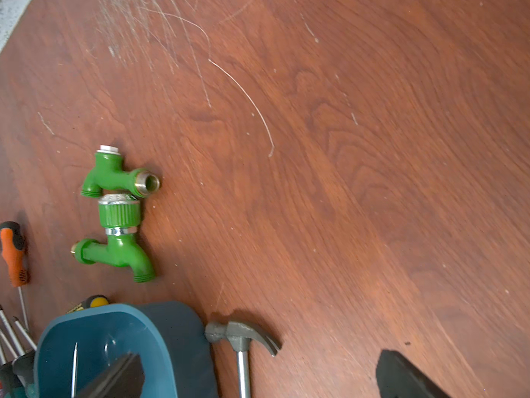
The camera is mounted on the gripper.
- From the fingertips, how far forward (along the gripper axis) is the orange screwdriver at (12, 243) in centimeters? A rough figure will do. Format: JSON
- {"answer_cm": 23}
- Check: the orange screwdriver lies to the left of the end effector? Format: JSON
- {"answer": true}
